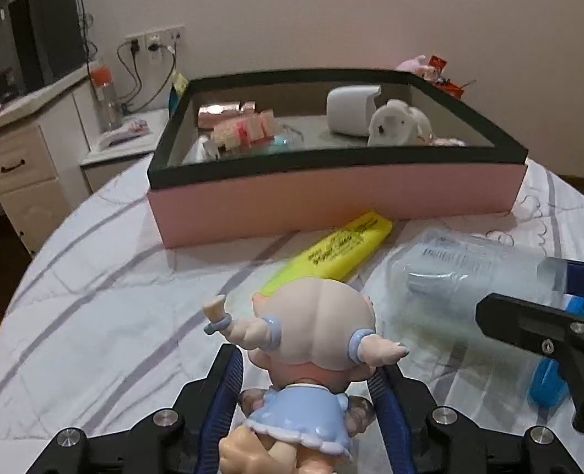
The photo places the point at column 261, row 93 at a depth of 38cm.
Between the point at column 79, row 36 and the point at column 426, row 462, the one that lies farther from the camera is the point at column 79, row 36.
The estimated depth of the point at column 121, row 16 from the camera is 99cm.
